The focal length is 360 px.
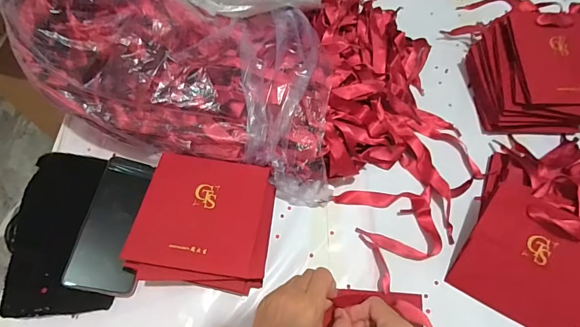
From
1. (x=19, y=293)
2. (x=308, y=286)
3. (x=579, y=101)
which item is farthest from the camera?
(x=579, y=101)

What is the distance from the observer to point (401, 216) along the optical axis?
1.566 ft

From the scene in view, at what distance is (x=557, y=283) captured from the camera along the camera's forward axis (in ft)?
1.344

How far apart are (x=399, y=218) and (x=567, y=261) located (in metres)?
0.187

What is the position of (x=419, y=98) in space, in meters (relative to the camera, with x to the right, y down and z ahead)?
(0.208, -0.104, 0.570)

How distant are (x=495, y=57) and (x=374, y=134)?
0.224 metres

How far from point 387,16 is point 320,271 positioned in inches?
18.42

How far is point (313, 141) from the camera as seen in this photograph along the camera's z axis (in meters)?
0.432

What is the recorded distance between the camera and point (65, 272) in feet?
1.335

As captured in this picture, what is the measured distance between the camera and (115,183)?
1.490 feet

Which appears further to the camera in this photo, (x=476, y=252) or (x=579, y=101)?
(x=579, y=101)

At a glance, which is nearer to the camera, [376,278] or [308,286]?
[308,286]

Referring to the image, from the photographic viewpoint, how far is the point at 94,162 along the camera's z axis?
458 millimetres

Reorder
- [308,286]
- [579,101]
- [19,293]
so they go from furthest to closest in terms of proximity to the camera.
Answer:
[579,101] > [19,293] > [308,286]

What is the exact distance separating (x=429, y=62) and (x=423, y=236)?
1.002 feet

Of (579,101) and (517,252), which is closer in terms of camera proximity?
(517,252)

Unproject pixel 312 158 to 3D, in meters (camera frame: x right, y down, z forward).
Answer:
(0.027, -0.006, 0.436)

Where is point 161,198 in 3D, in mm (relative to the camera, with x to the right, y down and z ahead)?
(-152, 42, 421)

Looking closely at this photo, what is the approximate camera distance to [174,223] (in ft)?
1.342

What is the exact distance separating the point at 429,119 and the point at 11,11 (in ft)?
1.760

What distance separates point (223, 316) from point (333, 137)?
0.251 metres

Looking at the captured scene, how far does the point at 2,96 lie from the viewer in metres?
1.459

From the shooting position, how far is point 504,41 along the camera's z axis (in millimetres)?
510
